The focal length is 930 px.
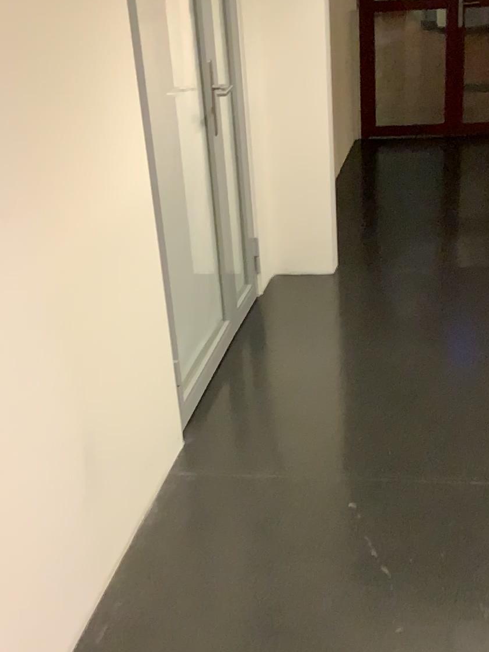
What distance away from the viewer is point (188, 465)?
3052 mm

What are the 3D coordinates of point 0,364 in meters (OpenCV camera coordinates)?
(-0.50, 0.08, 1.93)

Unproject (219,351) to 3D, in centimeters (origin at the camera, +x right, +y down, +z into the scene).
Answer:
(-10, 11, 389)

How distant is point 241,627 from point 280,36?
9.51 feet

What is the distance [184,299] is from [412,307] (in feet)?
4.05

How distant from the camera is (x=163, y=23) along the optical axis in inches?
128

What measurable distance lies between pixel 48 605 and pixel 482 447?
1.52m

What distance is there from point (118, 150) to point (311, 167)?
212cm

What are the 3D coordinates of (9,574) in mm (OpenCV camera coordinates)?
(-494, 525, 1970)

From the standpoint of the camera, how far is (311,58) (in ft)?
14.5

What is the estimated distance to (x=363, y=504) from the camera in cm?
276

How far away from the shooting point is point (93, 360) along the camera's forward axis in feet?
8.08

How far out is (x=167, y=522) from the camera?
276cm

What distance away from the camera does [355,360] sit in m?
3.73

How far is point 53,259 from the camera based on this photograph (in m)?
2.21

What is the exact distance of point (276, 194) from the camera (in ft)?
15.0
